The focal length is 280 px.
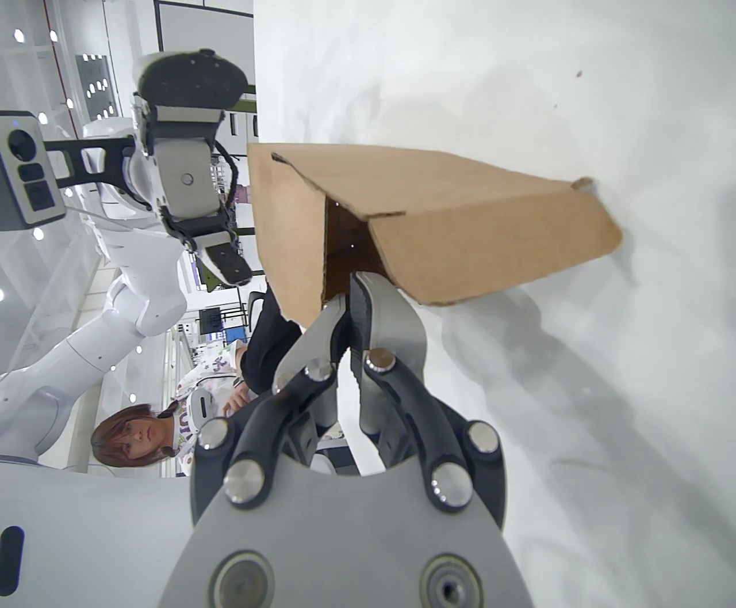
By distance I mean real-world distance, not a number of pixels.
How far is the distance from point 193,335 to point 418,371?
261.29 inches

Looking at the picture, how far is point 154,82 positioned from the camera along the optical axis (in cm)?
12.8

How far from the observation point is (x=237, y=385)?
96.0 cm

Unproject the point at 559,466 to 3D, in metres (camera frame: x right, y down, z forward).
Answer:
(0.078, 0.071, 0.101)

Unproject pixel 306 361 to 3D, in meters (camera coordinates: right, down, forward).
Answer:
(-0.019, 0.025, 0.091)

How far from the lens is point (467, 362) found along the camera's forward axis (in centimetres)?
14.0

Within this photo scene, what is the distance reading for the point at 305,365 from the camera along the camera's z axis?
89mm

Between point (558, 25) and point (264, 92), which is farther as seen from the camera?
point (264, 92)

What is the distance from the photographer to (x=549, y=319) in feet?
0.32

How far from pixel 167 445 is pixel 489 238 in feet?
4.03

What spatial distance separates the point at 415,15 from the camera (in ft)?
0.42

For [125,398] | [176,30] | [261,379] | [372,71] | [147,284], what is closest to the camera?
[372,71]

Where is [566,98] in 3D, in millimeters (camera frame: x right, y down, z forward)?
(64, -59, 80)

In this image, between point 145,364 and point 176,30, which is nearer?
point 176,30

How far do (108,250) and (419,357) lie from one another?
0.44 metres

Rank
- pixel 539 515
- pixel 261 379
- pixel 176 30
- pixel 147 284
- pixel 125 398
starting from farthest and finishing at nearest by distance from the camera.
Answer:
pixel 125 398
pixel 176 30
pixel 261 379
pixel 147 284
pixel 539 515

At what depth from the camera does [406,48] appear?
0.452ft

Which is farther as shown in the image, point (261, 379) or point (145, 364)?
point (145, 364)

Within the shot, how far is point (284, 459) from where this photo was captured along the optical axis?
0.06m

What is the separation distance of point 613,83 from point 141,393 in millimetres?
6320

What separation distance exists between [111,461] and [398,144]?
3.994ft

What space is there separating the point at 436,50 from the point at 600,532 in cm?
21.0

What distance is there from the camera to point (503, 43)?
0.09 m
